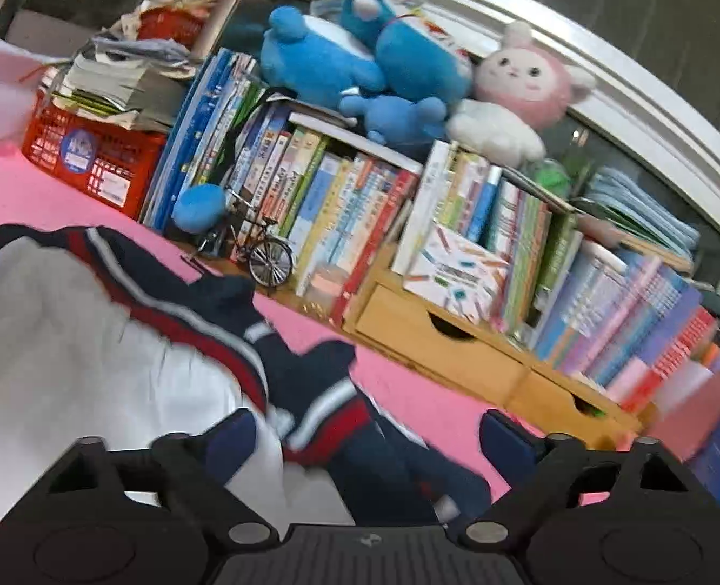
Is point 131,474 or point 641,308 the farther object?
point 641,308

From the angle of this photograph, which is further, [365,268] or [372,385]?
[365,268]

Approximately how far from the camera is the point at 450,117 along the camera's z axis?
532mm

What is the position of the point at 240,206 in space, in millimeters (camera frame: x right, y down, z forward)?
(-167, -121, 545)

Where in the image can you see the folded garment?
[65,336]

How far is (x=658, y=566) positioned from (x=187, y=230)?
0.559 m

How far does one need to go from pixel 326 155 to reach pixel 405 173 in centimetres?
12.1

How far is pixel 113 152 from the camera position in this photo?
1.688ft

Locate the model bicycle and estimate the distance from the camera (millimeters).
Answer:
[259,254], 539 millimeters

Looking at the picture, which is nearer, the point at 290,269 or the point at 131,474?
the point at 131,474

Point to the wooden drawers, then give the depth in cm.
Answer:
(432,341), 51.0 cm

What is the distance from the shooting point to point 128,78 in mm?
430

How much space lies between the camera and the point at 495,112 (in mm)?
525

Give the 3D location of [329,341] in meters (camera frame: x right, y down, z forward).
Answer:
(-0.027, 0.044, 0.364)

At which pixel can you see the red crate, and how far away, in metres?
[92,157], 0.523 metres

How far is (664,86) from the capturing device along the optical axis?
0.501 m

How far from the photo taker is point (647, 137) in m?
0.559

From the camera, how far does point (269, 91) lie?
50.9 centimetres

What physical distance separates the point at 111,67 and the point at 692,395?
946 mm

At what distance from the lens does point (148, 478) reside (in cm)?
7.2

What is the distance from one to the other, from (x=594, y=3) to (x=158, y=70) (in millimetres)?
776
